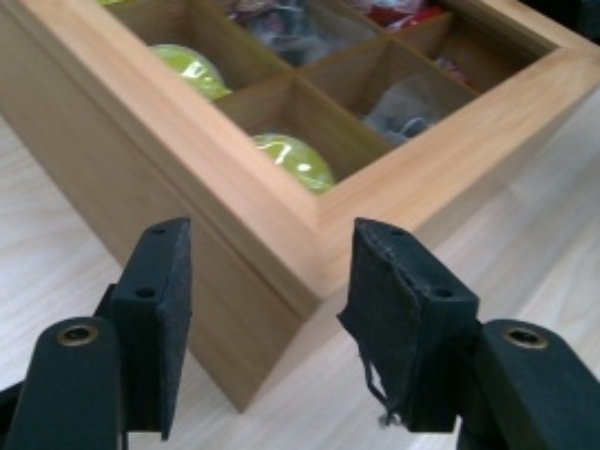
the spot at pixel 370,211 distance to camera: 0.14 metres
closest between the spot at pixel 25,96 and the spot at pixel 421,371: The spot at pixel 421,371
sensor-to-spot at pixel 406,58 distance: 0.24 metres
the spot at pixel 122,138 depth (from camera): 0.15 metres
depth margin the spot at pixel 355,32 over the spot at pixel 408,404: 0.16 metres
